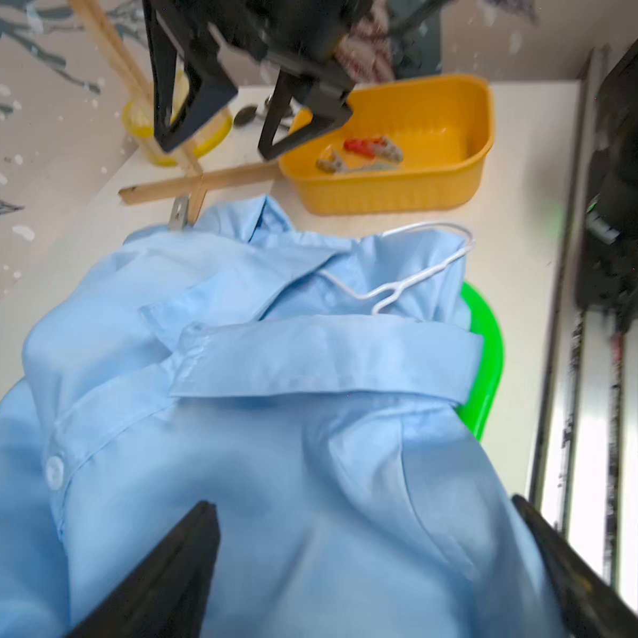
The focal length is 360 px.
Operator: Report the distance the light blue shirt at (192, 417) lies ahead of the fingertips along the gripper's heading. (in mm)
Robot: 65
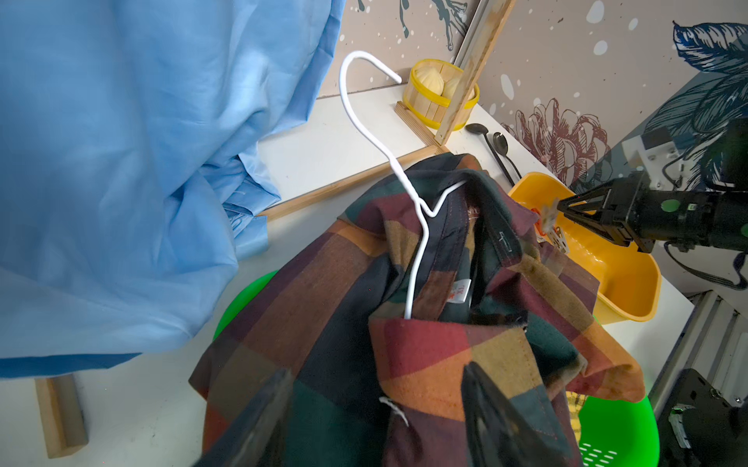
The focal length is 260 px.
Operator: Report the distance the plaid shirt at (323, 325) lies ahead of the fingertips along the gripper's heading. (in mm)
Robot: 67
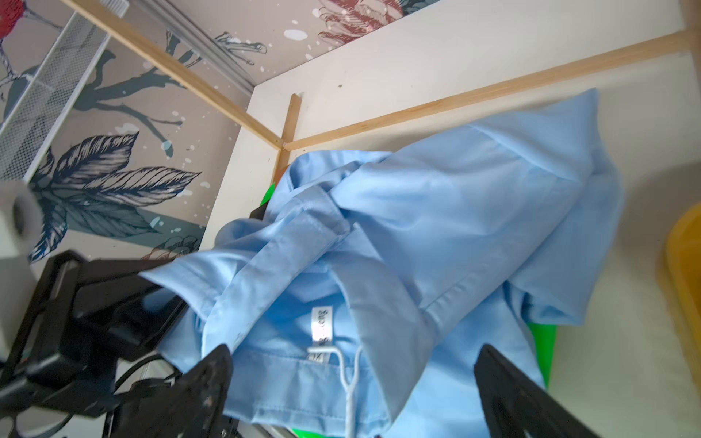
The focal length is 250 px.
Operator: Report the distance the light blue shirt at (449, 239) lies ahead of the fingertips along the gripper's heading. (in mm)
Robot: 90
